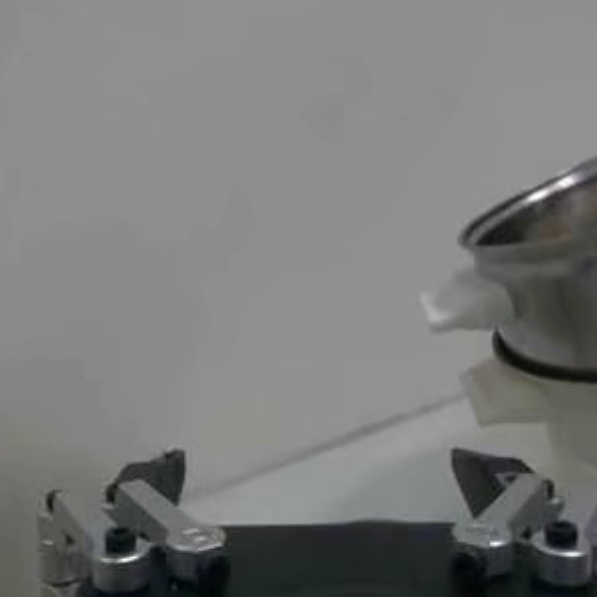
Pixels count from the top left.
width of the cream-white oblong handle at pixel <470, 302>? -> Around 1.7 inches, I'd say.
